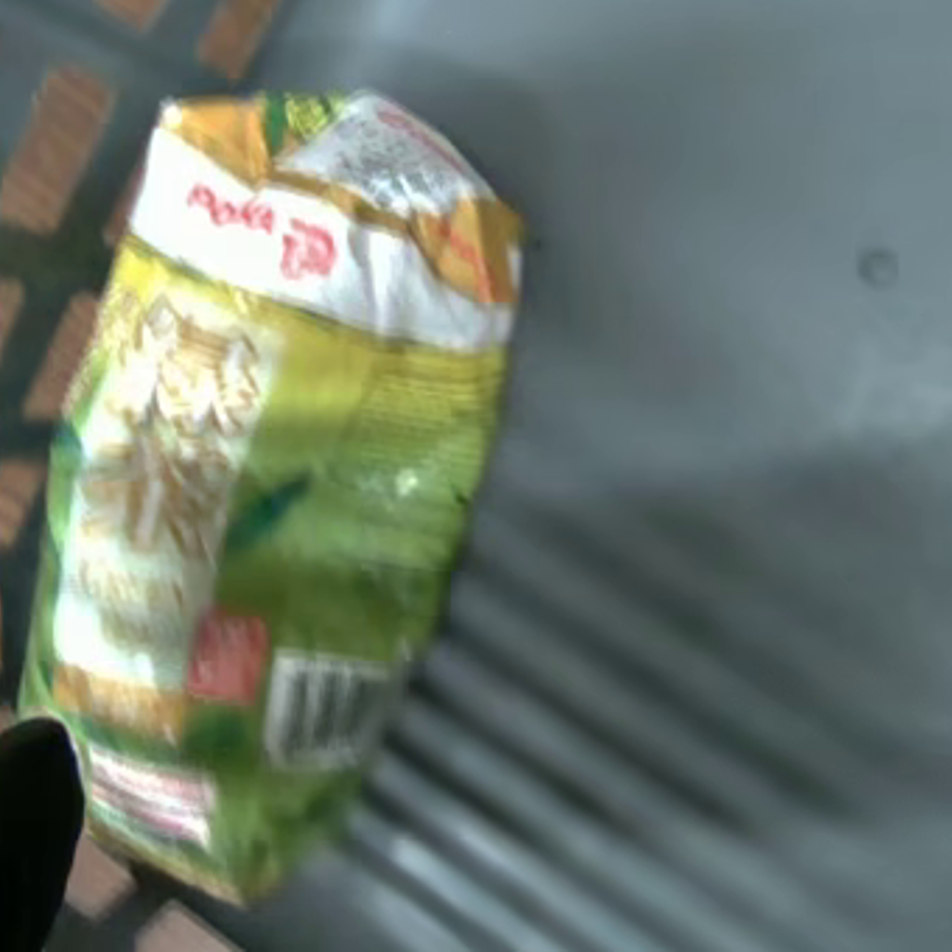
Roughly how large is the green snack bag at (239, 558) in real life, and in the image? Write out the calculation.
Physical size ≈ 14.0 cm
Opposite edges: (151, 860), (374, 97)
Size in the image = √((374 − 151)² + (860 − 97)²) = 795 px
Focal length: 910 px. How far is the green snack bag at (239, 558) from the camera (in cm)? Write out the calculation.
Depth = focal length × physical size ÷ size in the image = 910 × 14.0 ÷ 795 = 16.0 cm
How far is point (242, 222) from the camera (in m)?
0.15
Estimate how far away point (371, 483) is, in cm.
16.5
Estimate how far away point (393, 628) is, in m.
0.17
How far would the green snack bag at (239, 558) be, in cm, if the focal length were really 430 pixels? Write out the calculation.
Depth = focal length × physical size ÷ size in the image = 430 × 14.0 ÷ 795 = 7.6 cm
